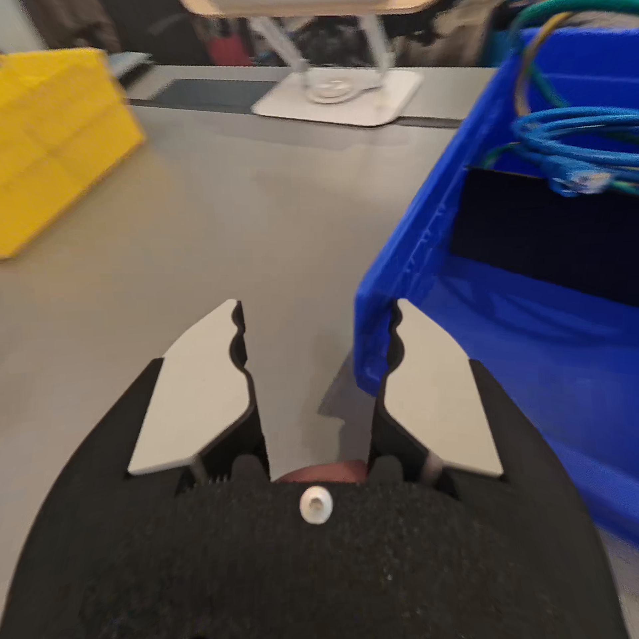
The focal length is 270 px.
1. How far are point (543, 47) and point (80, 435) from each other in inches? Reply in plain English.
It comes to 17.9 inches.
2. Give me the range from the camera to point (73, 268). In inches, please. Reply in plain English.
11.6 inches or so.
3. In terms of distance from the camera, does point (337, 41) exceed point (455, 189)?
yes
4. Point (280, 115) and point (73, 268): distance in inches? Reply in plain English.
Somewhere around 13.7 inches.
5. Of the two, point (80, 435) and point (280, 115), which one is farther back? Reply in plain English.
Point (280, 115) is the more distant one.
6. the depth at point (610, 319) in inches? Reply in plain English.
It's about 7.3 inches away.
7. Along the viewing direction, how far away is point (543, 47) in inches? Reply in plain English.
About 8.0 inches.
